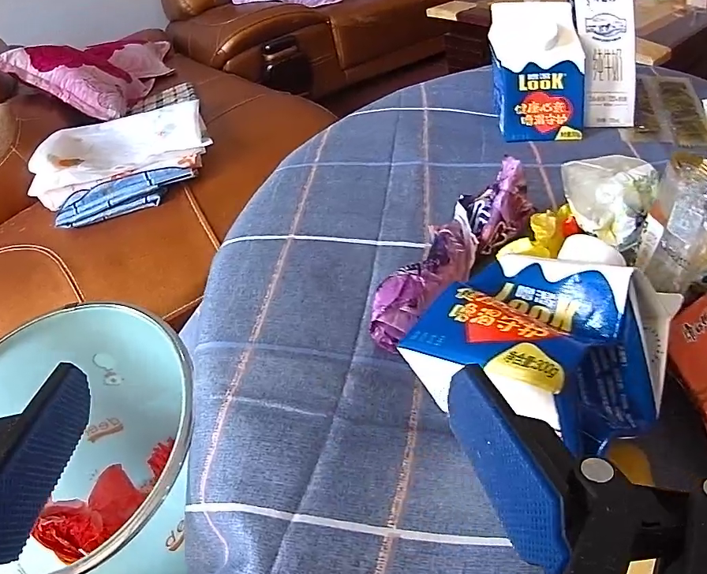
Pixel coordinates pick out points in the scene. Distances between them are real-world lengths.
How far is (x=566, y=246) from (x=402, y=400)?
0.101 meters

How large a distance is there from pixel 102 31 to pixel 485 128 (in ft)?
7.876

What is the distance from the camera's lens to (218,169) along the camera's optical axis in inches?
34.65

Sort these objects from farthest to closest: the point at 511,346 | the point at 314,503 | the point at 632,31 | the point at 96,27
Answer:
the point at 96,27, the point at 632,31, the point at 314,503, the point at 511,346

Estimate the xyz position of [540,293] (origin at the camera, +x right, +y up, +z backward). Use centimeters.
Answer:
(7.1, -0.4, -17.6)

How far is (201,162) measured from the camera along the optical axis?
87.3 cm

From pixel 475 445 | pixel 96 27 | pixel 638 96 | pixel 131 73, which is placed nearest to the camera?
pixel 475 445

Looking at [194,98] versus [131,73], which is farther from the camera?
[131,73]

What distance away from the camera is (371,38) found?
183.7cm

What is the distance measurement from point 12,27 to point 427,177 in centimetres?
246.1

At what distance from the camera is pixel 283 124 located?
97.2 centimetres

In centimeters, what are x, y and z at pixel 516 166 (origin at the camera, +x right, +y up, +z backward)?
(9.6, 6.6, -26.4)

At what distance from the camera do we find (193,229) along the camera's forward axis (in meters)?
0.808

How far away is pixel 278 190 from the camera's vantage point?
363mm

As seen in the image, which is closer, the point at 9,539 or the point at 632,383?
the point at 9,539

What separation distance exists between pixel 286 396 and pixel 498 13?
323 millimetres

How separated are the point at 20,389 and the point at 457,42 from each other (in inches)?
58.92

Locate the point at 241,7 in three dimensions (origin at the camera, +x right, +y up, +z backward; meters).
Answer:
(-0.436, 1.175, -1.771)

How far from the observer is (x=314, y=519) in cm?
17.2

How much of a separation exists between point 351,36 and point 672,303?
191.7cm

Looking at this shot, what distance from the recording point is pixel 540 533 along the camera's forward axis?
0.235ft

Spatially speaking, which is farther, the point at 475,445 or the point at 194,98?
the point at 194,98

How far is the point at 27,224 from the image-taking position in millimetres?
857
